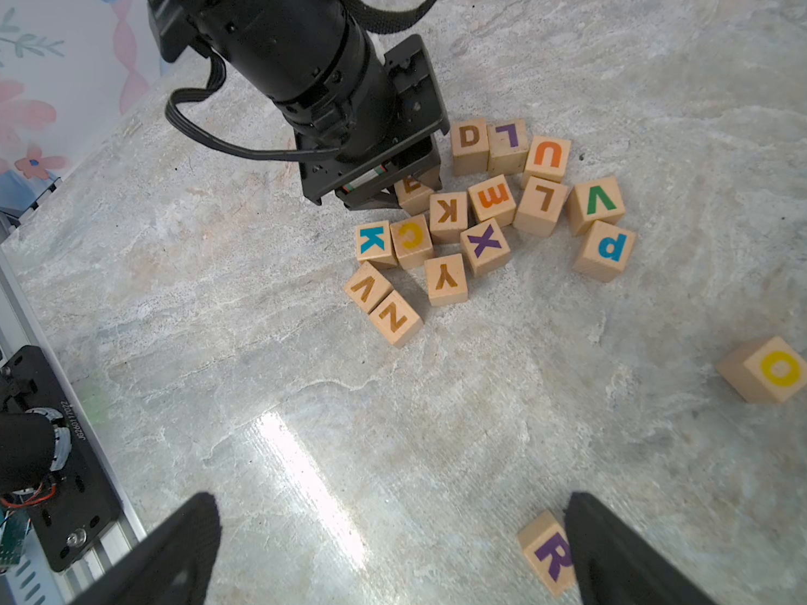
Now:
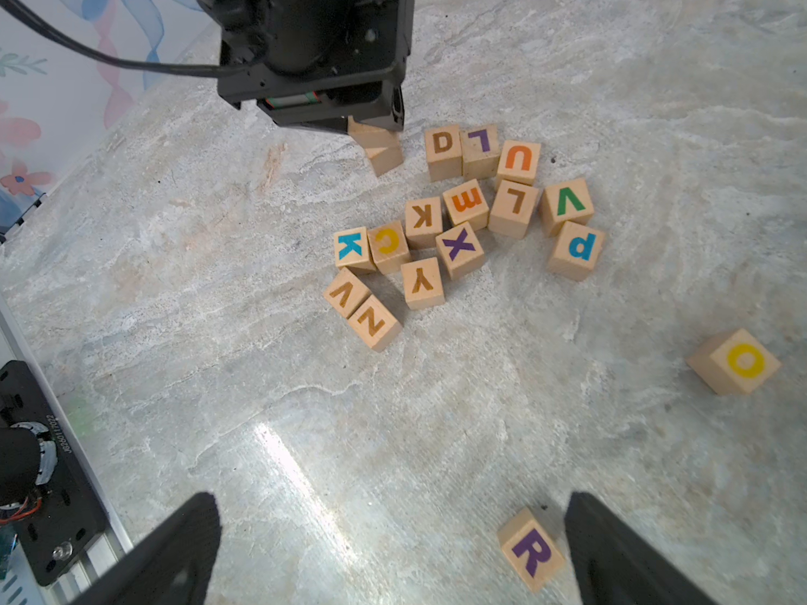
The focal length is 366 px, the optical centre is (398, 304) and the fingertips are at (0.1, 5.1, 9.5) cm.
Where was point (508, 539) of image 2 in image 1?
[531, 542]
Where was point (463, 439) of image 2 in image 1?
[483, 439]
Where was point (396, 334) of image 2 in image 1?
[417, 331]
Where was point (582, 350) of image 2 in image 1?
[608, 353]
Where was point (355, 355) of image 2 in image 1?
[374, 350]
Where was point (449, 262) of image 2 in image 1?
[474, 259]
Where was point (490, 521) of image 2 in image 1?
[510, 522]
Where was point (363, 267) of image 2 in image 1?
[384, 261]
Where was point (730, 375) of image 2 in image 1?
[763, 383]
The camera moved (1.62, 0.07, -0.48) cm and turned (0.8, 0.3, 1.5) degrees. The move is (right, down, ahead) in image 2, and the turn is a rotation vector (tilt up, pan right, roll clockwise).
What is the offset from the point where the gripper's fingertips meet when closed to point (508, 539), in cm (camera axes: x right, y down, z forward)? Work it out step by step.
Same point in image 1: (531, 542)
Lens distortion: small
Corrected for the turn = (531, 542) rotated by (-0.8, -0.3, -1.5) degrees = (536, 545)
Parallax in x = 536 − 508 = 28 px
Pixels from centre = 536 − 398 = 138 px
Depth = (focal length × move right − pixels from centre × move ahead) / parallax = (366 × 1.62 − 138 × (-0.48)) / 28 = (592.92 − (-66.24)) / 28 = 659.16 / 28 = 23.5 cm
Right of the camera ≈ 7.1 cm
Down from the camera ≈ 14.2 cm
From the fingertips = (right, down, depth) − fingertips = (7.1, 14.2, 23.5) − (0.1, 5.1, 9.5) = (7.0, 9.1, 14.0) cm
Between the fingers? no
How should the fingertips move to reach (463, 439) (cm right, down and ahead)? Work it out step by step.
Same point in image 1: (483, 439)
Lens distortion: small
Corrected for the turn = (483, 439) rotated by (-0.8, -0.3, -1.5) degrees = (485, 442)
Parallax in x = 485 − 463 = 22 px
Pixels from centre = 485 − 398 = 87 px
Depth = (focal length × move right − pixels from centre × move ahead) / parallax = (366 × 1.62 − 87 × (-0.48)) / 22 = (592.92 − (-41.76)) / 22 = 634.68 / 22 = 28.8 cm
Right of the camera ≈ 5.1 cm
Down from the camera ≈ 10.0 cm
From the fingertips = (right, down, depth) − fingertips = (5.1, 10.0, 28.8) − (0.1, 5.1, 9.5) = (5.0, 4.9, 19.3) cm
Between the fingers? no
